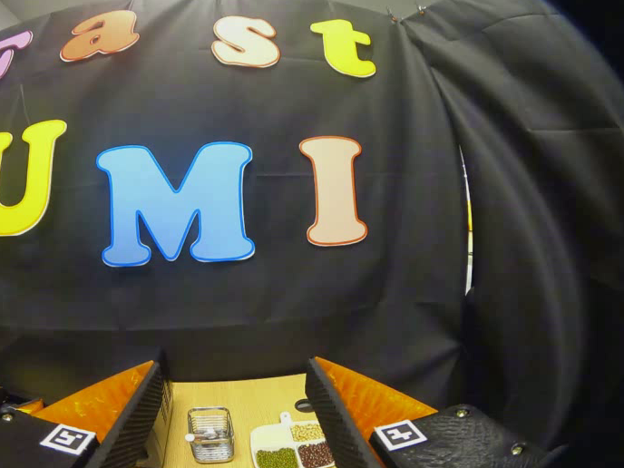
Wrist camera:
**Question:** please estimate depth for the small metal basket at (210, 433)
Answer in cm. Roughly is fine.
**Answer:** 36 cm

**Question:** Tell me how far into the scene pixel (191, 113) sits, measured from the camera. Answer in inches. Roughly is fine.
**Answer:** 22 in

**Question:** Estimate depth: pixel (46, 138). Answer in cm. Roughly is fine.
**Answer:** 41 cm

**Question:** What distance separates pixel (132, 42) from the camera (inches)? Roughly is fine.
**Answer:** 19 in

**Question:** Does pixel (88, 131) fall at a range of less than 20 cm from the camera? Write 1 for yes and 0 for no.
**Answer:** 0

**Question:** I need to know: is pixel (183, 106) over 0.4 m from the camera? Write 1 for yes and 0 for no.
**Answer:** 1

